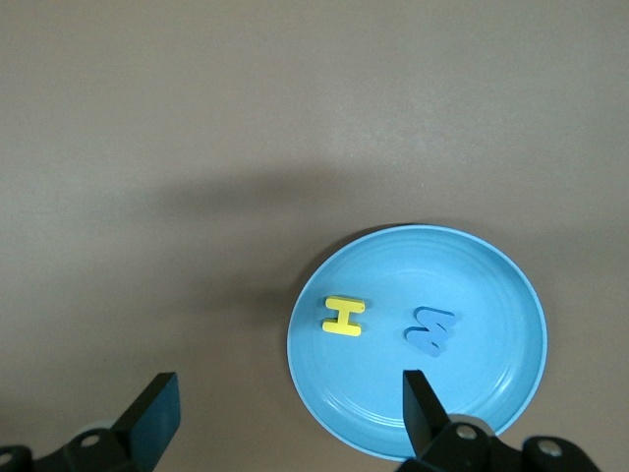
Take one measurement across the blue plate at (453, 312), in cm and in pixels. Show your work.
True size ≈ 19.5 cm
Edge pixels: (290, 372), (540, 304)
Size in the image = sqrt((540 - 290)^2 + (372 - 304)^2) = 259 px
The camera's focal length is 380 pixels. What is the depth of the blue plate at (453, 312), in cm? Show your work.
Distance from the camera = focal length * true size / size in the image = 380 * 19.5 / 259 = 28.6 cm
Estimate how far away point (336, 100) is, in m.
0.287
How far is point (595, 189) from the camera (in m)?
0.284
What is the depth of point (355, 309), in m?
0.303
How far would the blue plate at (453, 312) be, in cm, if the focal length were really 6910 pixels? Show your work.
Distance from the camera = focal length * true size / size in the image = 6910 * 19.5 / 259 = 520.3 cm
